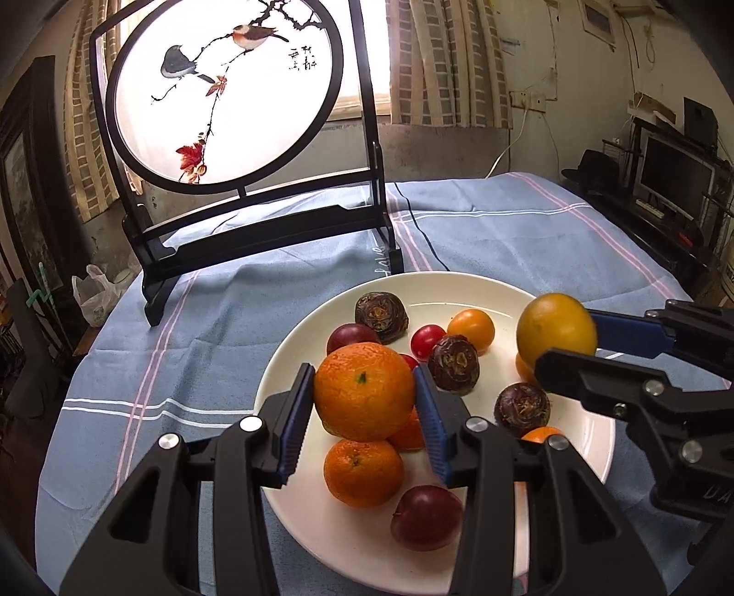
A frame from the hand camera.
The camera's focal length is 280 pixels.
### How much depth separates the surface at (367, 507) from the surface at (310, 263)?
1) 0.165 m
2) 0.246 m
2

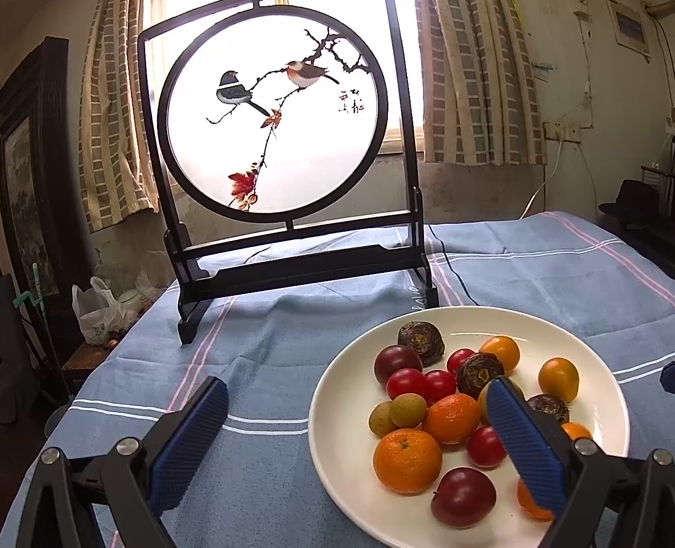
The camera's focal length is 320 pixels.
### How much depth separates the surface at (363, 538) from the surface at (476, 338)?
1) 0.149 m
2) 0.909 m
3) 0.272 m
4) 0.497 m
1

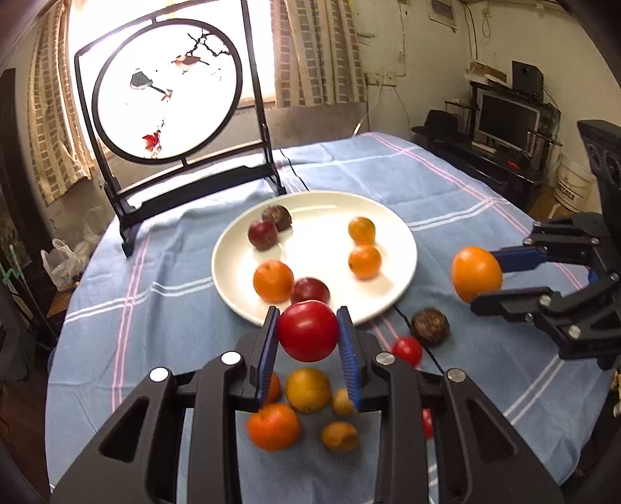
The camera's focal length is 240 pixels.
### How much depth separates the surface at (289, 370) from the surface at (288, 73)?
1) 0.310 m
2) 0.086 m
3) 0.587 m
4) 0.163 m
3

